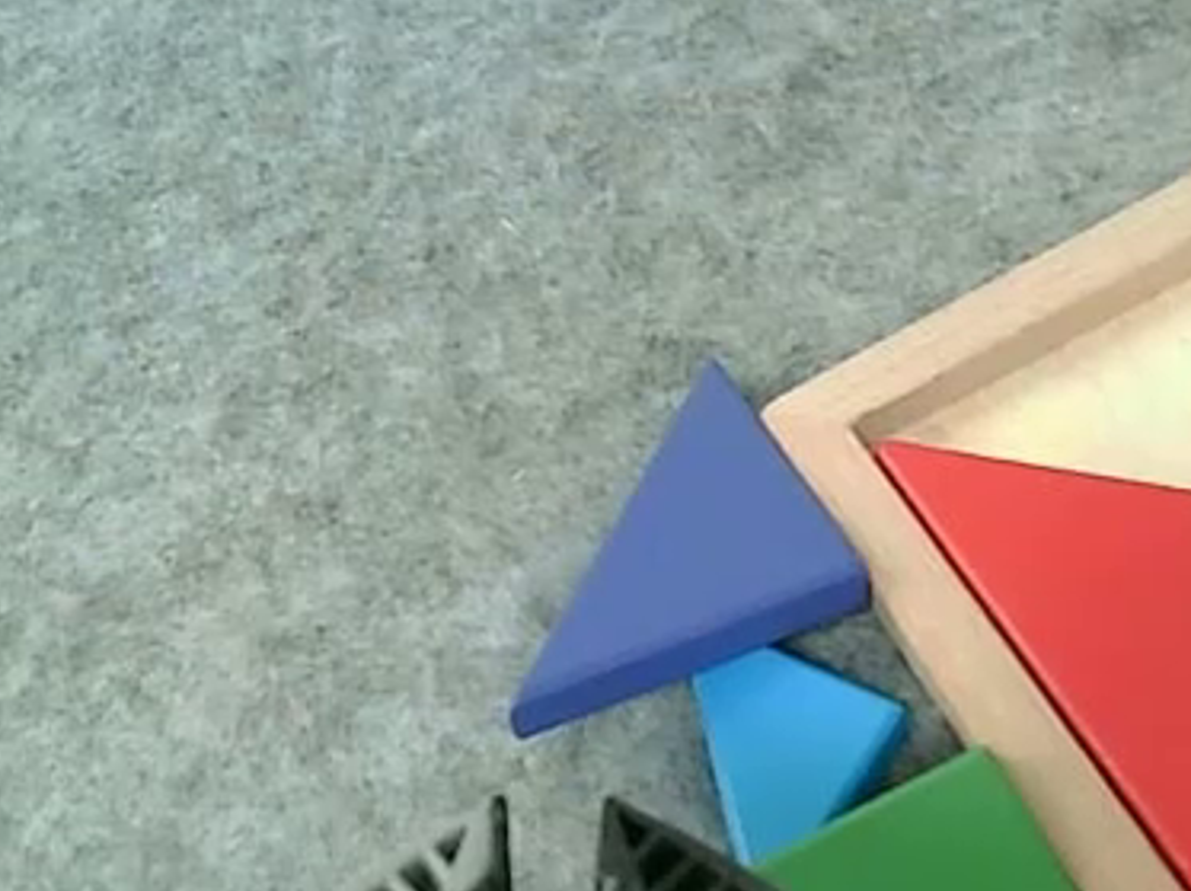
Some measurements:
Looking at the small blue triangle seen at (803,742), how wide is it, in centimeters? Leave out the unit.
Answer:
2.5
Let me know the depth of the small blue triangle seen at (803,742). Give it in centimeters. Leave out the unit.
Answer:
17.9
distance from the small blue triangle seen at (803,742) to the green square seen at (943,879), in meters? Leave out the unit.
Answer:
0.026
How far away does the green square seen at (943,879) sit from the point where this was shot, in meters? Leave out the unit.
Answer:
0.163
